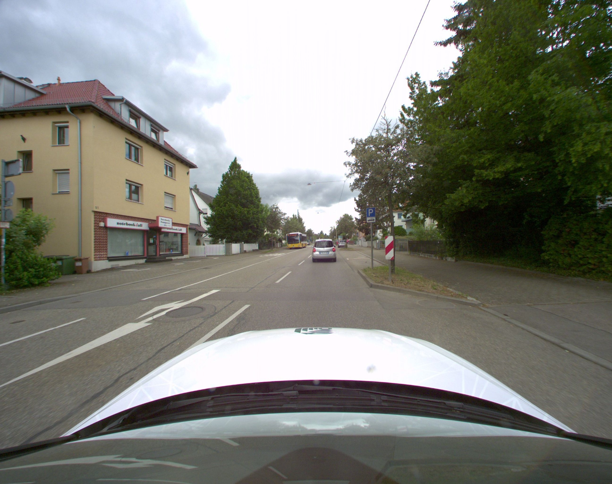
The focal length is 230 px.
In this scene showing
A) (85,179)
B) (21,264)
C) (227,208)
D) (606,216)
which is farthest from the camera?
(227,208)

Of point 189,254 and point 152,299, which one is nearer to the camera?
point 152,299

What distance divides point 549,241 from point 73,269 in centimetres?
2155

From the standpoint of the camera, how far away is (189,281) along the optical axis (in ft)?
30.9

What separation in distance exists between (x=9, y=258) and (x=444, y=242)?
1851 cm

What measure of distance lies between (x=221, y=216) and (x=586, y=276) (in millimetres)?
28678

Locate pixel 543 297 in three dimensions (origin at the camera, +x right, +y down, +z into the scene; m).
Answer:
(5.34, 1.27, 5.23)

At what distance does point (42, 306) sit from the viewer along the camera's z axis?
20.8 ft

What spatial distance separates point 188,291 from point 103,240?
1095 cm

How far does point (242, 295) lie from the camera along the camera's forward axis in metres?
6.44

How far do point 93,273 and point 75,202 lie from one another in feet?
13.9

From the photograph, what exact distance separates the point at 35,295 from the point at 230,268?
7558mm

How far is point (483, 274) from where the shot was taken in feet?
26.9

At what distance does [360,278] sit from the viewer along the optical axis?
28.7 ft

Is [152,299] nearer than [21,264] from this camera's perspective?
Yes

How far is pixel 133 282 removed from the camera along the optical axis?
9.61 metres

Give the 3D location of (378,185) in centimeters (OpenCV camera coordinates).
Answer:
(242, -193, 815)

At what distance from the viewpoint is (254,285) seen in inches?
312

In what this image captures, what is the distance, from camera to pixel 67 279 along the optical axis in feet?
32.6

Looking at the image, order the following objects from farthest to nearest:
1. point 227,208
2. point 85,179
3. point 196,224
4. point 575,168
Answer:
point 196,224 → point 227,208 → point 85,179 → point 575,168

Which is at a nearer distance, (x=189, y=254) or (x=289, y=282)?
(x=289, y=282)

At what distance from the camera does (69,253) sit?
13.3 m

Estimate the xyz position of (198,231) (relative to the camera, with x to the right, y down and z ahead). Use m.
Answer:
(-17.00, -1.40, 34.73)
